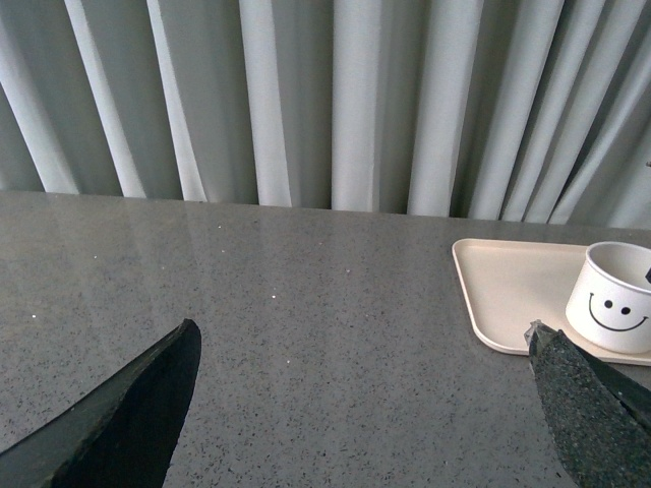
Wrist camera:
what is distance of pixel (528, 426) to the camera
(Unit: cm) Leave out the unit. 34.5
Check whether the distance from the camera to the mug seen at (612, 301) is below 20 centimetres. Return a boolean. False
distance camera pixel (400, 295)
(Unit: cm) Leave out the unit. 49.9
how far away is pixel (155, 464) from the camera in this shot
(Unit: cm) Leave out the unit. 8.0
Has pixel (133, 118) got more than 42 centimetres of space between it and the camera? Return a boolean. True
